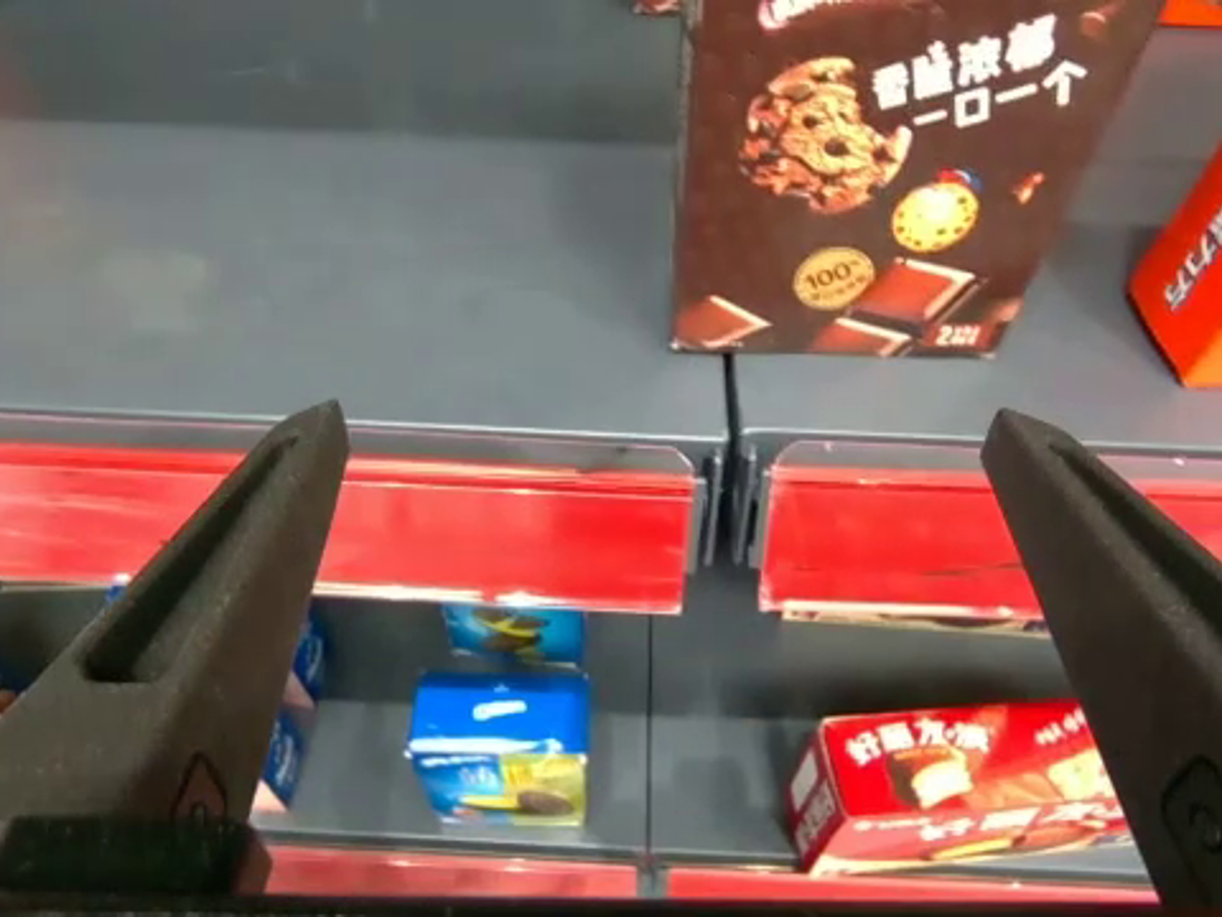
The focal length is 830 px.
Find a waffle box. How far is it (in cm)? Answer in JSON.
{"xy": [953, 785], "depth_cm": 44.9}
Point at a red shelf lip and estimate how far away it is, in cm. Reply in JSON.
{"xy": [459, 531], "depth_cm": 21.5}
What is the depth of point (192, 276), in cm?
24.8
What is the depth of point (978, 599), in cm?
21.6
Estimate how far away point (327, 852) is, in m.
0.506
